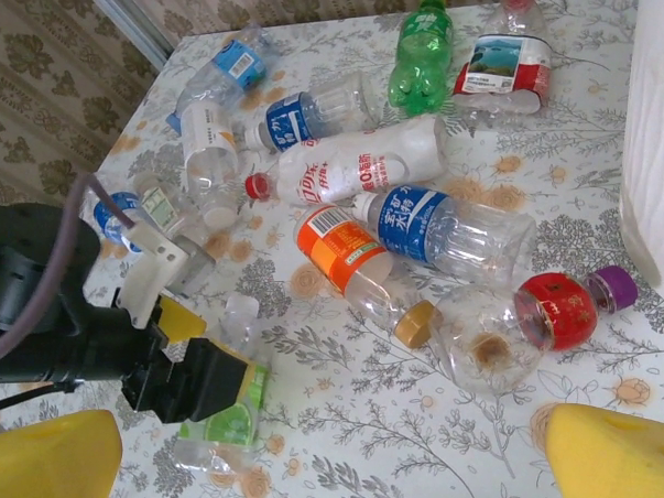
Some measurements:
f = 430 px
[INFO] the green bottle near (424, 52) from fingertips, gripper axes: 10.3 centimetres to the right, 8.3 centimetres up, 42.9 centimetres forward
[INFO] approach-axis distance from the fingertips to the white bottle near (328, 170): 37.8 centimetres
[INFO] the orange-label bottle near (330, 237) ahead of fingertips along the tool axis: 29.1 centimetres
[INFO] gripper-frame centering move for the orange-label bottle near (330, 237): 0.4 centimetres to the right, 7.0 centimetres down
